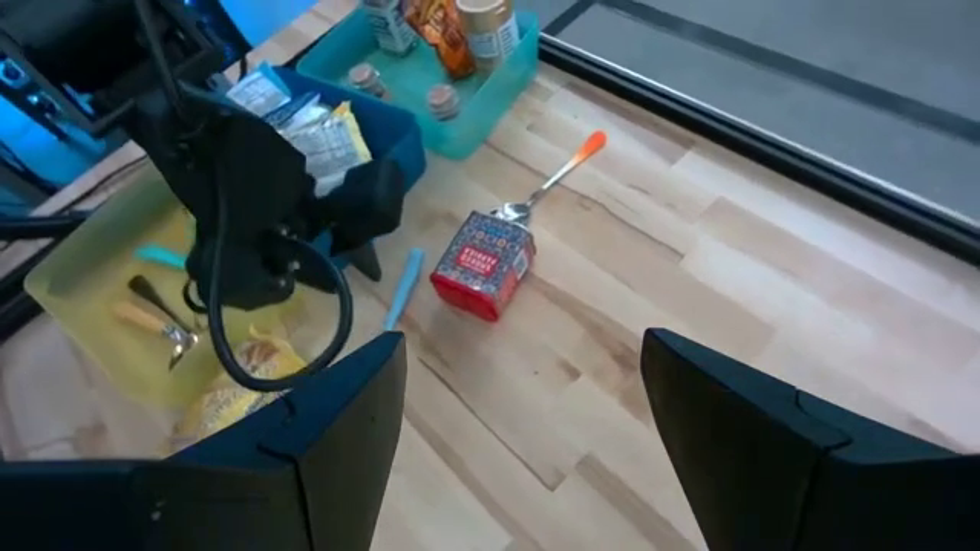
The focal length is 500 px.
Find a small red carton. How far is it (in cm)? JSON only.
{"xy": [484, 262], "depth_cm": 44.2}
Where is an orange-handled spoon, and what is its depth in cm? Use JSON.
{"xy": [515, 211], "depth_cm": 50.3}
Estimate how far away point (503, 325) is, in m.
0.457
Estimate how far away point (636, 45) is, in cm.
180.1
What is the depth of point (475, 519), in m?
0.382
